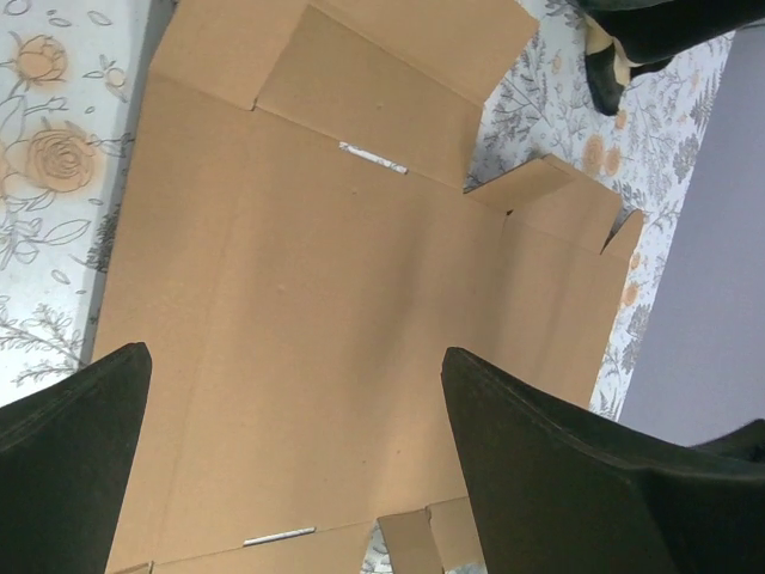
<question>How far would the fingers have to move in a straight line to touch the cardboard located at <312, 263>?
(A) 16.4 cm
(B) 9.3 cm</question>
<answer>(A)</answer>
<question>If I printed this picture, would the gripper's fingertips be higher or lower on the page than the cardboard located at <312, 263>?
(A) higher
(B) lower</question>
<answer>(B)</answer>
